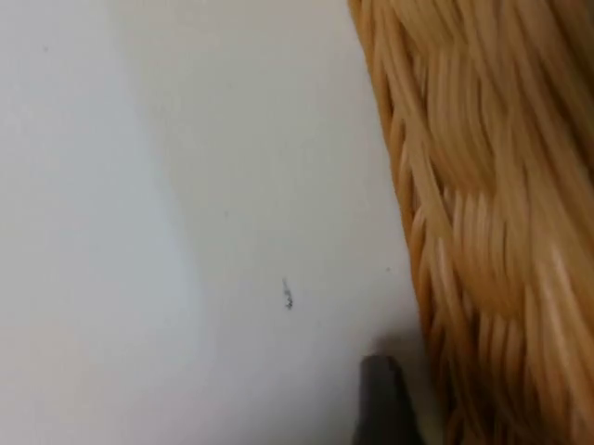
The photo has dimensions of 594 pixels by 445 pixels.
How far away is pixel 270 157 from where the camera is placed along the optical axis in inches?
4.79

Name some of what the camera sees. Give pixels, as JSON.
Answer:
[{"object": "basket", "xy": [492, 223]}]

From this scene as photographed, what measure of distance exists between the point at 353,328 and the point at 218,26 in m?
0.07

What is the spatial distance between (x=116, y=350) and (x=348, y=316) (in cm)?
5.0

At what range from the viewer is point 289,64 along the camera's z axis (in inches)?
4.86

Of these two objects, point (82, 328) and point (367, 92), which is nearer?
point (82, 328)

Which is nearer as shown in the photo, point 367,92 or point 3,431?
point 3,431

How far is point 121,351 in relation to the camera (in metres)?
0.11

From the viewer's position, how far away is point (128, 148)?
0.11 meters

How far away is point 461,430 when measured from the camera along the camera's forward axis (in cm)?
11.1

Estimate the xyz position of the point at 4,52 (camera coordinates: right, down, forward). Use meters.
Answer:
(-0.052, -0.032, 0.101)

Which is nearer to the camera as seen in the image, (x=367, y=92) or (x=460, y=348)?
(x=460, y=348)

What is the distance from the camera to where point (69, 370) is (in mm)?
105

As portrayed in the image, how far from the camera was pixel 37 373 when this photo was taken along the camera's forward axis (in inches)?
4.04

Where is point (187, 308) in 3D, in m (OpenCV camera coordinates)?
(-0.023, 0.015, 0.114)

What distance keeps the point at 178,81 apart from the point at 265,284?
4.5 cm

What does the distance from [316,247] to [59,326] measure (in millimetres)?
54

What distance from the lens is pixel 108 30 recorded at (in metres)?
0.11
